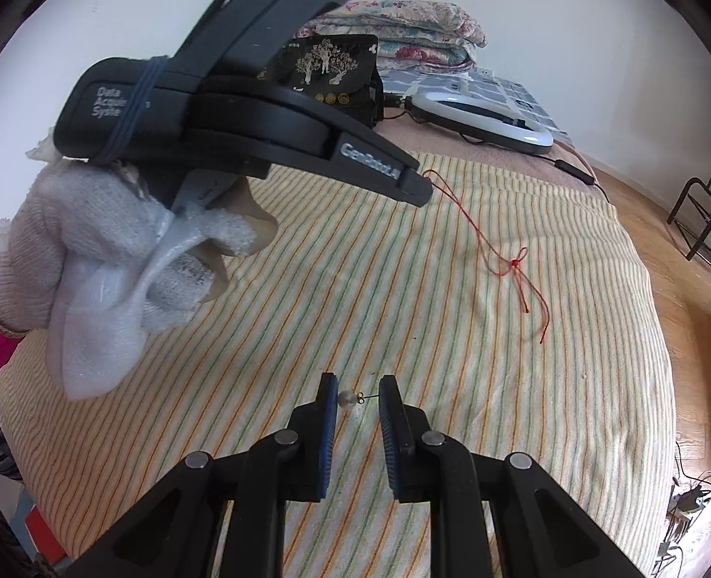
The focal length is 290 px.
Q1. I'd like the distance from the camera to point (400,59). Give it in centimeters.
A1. ~84.5 centimeters

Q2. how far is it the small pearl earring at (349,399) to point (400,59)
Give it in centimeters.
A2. ~117.8 centimeters

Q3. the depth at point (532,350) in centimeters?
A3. ~16.2 centimeters

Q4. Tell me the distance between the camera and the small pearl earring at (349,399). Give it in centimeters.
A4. ~15.0 centimeters

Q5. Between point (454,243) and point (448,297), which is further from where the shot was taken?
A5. Point (454,243)

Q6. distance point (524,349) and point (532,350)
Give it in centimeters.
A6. ~0.6 centimeters

